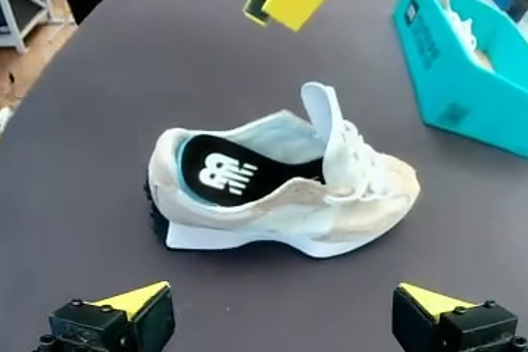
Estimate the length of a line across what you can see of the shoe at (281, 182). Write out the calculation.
True size ≈ 14.2 cm
Edges: (260, 119), (306, 254)
Size in pixels = √((306 - 260)² + (254 - 119)²) = 143 px
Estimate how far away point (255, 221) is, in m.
0.26
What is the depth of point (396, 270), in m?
0.33
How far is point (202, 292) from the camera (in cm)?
28.2
